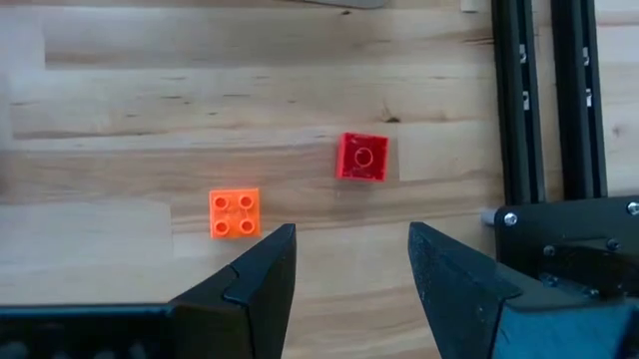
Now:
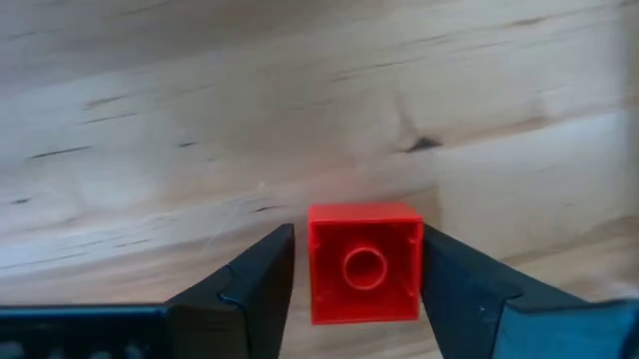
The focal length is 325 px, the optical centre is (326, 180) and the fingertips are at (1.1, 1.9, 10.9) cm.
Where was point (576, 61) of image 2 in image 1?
[459, 97]
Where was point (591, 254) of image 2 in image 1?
[467, 185]
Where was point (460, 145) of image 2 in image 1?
[409, 123]
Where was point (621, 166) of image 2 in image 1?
[479, 146]
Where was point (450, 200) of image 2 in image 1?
[404, 147]
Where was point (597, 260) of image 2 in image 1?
[470, 189]
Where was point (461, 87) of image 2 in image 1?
[411, 99]
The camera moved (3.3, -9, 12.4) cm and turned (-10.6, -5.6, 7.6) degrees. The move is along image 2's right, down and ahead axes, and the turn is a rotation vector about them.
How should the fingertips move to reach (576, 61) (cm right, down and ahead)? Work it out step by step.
Match in image 1: (459, 97)
Lens distortion: small
With the camera's turn undone = (459, 97) rotated by (10.6, 5.6, -7.6) degrees = (491, 1)
Parallax in x = 491 - 576 = -85 px
Pixels from centre = 491 - 326 = 165 px
Depth = (focal length · move right - pixels from centre · move ahead) / parallax = (325 · 3.3 - 165 · 12.4) / (-85) = (1072.5 - 2046) / (-85) = -973.5 / (-85) = 11.5 cm
Right of the camera ≈ 9.0 cm
Down from the camera ≈ -4.3 cm
Offset = (right, down, depth) - fingertips = (9.0, -4.3, 11.5) - (1.1, 1.9, 10.9) = (7.9, -6.2, 0.6) cm
Between the fingers? no
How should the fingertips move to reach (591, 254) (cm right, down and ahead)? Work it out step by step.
Match in image 1: (467, 185)
Lens distortion: small
With the camera's turn undone = (467, 185) rotated by (10.6, 5.6, -7.6) degrees = (505, 101)
Parallax in y = 101 - 254 = -153 px
Pixels from centre = 101 - 180 = -79 px
Depth = (focal length · move down - pixels from centre · move ahead) / parallax = (325 · (-9) - (-79) · 12.4) / (-153) = (-2925 - (-979.6)) / (-153) = -1945.4 / (-153) = 12.7 cm
Right of the camera = (x - centre x) · depth / focal length = (591 - 326) · 12.7 / 325 = 10.4 cm
Down from the camera = (y - centre y) · depth / focal length = (254 - 180) · 12.7 / 325 = 2.9 cm
Offset = (right, down, depth) - fingertips = (10.4, 2.9, 12.7) - (1.1, 1.9, 10.9) = (9.3, 1.0, 1.8) cm
Between the fingers? no
